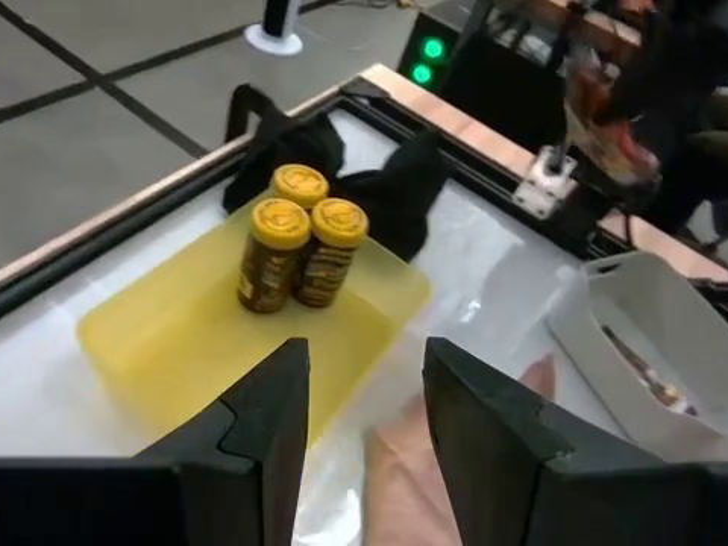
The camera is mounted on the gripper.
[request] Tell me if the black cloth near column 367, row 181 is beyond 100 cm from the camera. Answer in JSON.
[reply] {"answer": false}
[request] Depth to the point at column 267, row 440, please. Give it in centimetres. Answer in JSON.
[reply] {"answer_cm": 6.1}
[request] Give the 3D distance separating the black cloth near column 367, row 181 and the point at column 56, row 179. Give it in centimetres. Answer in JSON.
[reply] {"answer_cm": 145.3}
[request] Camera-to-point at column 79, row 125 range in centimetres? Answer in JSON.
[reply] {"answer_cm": 174.9}
